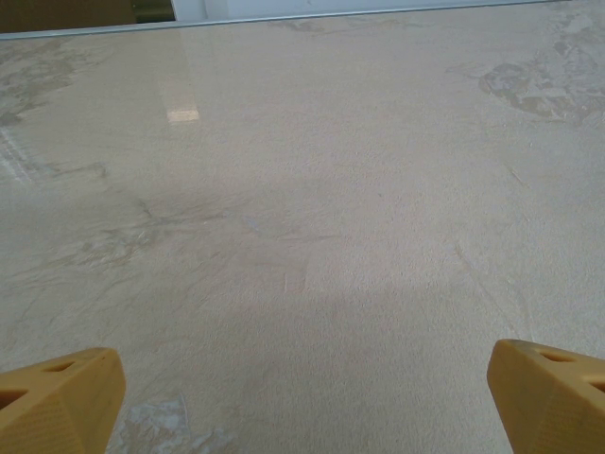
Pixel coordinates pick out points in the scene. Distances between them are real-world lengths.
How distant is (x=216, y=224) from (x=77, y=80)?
205mm

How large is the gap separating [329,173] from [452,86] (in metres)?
0.143

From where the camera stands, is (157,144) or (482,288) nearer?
(482,288)

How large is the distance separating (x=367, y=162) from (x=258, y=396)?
6.04 inches

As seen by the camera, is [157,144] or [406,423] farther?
[157,144]

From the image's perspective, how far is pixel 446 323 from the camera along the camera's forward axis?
169 mm

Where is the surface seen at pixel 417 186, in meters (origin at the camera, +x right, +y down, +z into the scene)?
(0.072, -0.023, 0.224)

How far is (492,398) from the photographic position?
0.149 m

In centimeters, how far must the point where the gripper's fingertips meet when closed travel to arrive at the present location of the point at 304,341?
7.3

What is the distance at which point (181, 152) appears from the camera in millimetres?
245

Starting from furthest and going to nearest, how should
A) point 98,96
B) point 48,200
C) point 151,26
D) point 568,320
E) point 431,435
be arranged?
point 151,26
point 98,96
point 48,200
point 568,320
point 431,435

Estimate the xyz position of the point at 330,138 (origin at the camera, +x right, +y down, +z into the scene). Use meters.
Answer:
(0.022, -0.059, 0.252)

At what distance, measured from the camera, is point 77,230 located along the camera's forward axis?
20.4 centimetres

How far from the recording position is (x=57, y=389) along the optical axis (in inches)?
2.81

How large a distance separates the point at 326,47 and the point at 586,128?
0.704 feet

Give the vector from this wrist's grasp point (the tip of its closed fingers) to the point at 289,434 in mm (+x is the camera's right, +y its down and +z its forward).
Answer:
(-4, 47, 47)

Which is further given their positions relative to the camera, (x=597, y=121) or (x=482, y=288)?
(x=597, y=121)

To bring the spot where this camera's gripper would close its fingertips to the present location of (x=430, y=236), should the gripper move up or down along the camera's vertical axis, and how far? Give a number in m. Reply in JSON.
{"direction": "up", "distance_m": 0.028}

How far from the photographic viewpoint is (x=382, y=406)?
0.147 metres

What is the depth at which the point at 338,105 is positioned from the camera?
27.6 cm

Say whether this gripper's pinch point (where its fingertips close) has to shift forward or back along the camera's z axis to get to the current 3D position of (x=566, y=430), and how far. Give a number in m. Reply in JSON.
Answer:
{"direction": "back", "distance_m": 0.026}

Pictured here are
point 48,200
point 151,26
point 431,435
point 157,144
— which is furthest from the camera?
point 151,26

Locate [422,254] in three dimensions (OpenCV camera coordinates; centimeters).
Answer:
(6.5, 1.6, 19.3)

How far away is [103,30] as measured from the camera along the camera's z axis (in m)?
0.357

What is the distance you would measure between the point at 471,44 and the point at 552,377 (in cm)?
34.7

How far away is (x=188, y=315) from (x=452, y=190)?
0.165 m

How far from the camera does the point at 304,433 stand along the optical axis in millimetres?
141
